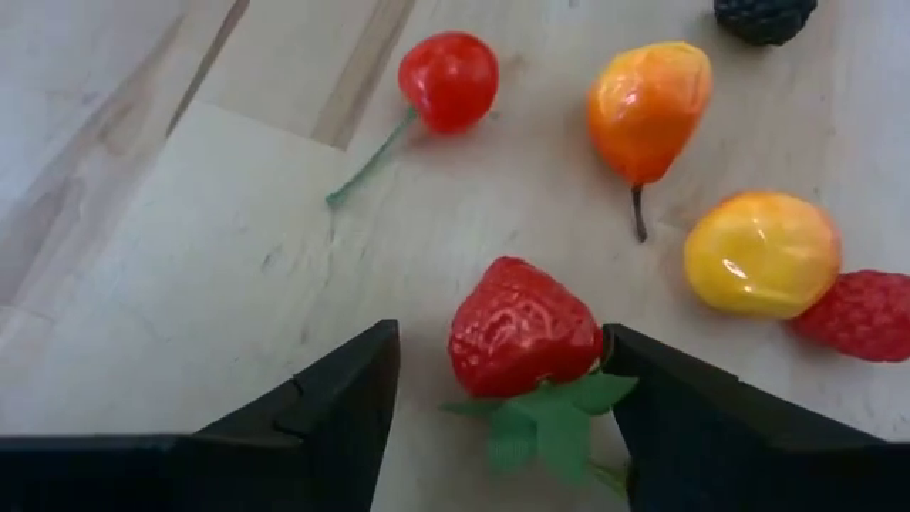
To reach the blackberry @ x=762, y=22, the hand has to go right.
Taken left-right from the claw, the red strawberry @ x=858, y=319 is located 8.5 cm to the right.
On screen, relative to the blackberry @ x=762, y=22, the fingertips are lower.
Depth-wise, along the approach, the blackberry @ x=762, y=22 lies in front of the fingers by 5.4 cm.
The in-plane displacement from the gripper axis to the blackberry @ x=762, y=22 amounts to 7.9 cm to the right and 7.6 cm up.
